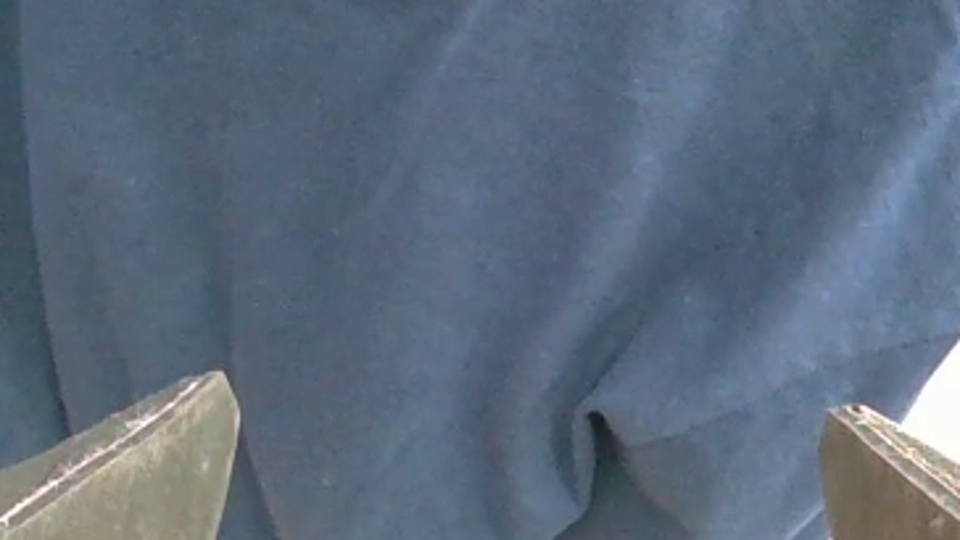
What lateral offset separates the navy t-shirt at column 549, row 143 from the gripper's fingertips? 0.4cm to the right.
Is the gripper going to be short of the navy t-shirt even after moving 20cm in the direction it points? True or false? False.
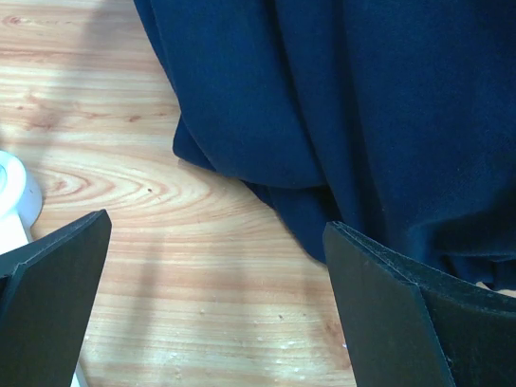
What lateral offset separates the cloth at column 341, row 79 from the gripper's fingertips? 5.1cm to the right.
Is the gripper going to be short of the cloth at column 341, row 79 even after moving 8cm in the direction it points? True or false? False.
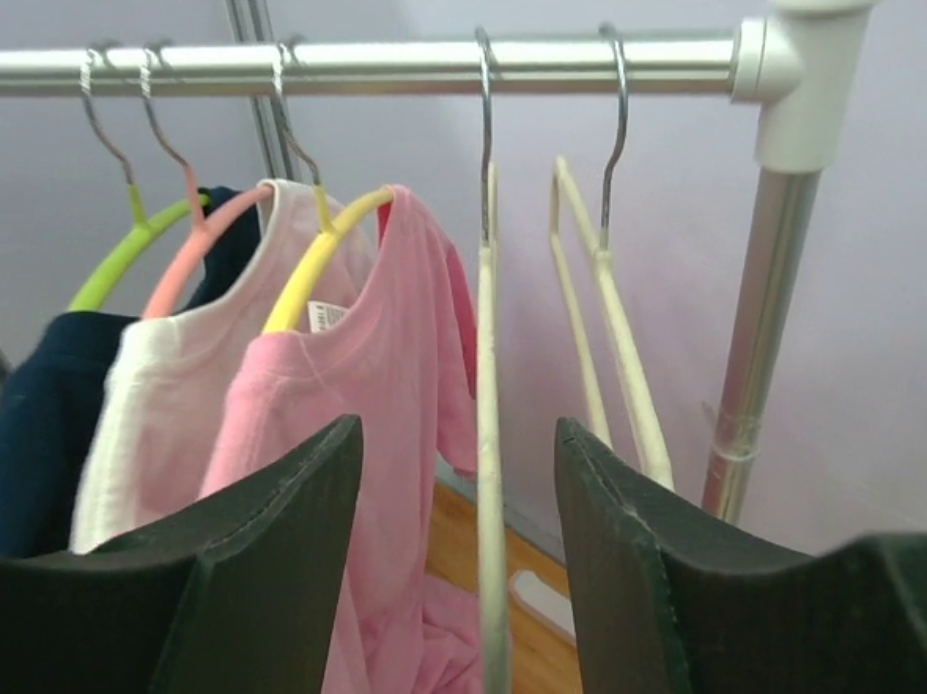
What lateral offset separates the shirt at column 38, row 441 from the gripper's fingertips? 15.4cm to the left.
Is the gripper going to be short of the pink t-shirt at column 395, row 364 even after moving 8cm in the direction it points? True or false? True.
